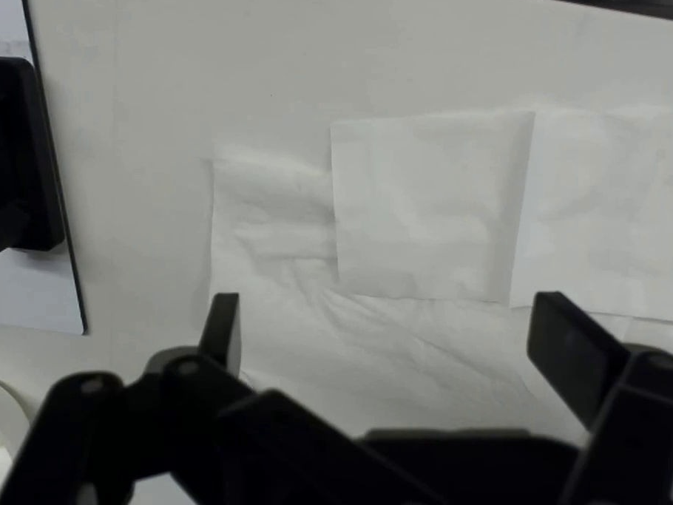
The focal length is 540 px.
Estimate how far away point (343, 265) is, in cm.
37.6
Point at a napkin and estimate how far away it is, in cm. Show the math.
Location: (431, 210)
Endpoints: (334, 197), (520, 208)
Apparent size = √((520 − 334)² + (208 − 197)²) = 186 px
Actual size ≈ 11.5 cm
Distance = focal length × actual size ÷ apparent size = 540 × 11.5 ÷ 186 = 33.4 cm
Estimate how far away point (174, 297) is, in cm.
42.5
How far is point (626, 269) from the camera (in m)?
0.333
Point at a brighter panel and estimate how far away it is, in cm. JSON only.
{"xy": [629, 217], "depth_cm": 32.1}
